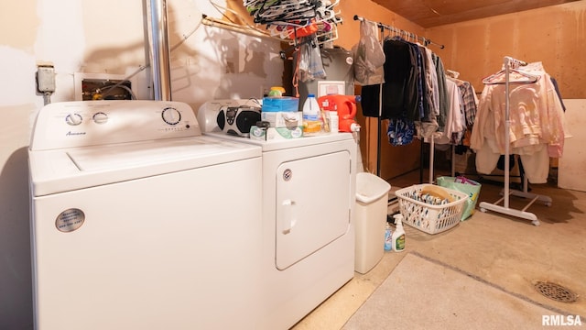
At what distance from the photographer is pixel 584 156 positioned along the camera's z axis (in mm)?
3418

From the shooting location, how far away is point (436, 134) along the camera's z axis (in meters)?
2.69

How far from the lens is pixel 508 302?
1536 millimetres

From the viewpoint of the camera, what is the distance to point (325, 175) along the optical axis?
143 cm

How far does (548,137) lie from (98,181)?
10.2ft

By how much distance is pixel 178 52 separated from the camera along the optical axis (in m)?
1.72

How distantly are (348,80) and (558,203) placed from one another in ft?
8.59

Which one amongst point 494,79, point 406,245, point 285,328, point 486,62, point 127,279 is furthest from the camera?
point 486,62

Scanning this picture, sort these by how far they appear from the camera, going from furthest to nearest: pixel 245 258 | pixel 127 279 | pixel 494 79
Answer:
1. pixel 494 79
2. pixel 245 258
3. pixel 127 279

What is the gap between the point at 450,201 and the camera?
2.47m

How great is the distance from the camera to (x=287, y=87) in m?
2.40

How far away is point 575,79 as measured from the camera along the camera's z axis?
3.58 m

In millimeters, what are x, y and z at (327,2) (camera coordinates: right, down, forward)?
(182, -861, 1562)

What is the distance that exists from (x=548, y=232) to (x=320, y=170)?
222 cm

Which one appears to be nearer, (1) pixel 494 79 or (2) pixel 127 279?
(2) pixel 127 279

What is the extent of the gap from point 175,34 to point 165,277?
140 centimetres

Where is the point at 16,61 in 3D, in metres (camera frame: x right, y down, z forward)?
(-1.14, -0.43, 1.22)

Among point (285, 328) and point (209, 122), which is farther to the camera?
point (209, 122)

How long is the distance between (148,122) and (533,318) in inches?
80.0

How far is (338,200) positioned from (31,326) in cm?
150

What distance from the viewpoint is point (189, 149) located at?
3.52ft

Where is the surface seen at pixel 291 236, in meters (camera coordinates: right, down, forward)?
(-0.01, 0.31, 1.30)
